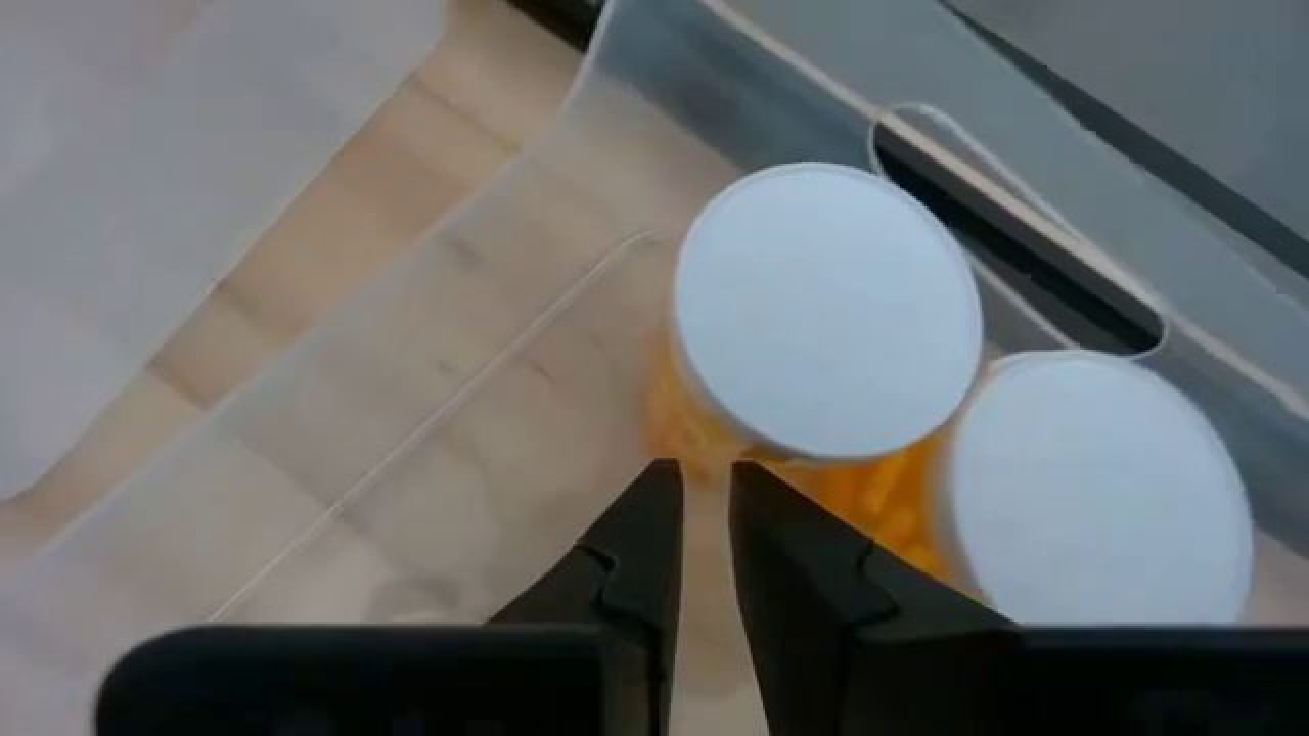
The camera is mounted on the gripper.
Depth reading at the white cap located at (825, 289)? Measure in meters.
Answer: About 0.094 metres from the camera.
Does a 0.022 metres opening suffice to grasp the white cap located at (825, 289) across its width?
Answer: No.
